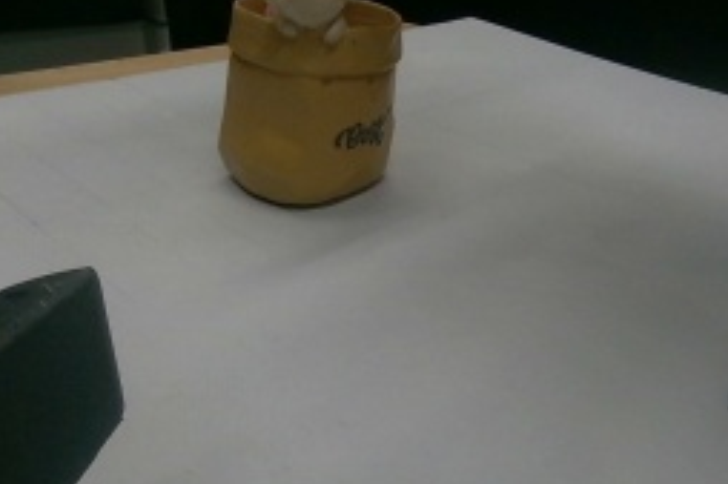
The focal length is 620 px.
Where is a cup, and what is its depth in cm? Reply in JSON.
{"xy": [310, 107], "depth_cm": 26.1}
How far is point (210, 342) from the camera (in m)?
0.21
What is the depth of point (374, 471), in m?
0.17
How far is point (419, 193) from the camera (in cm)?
32.0
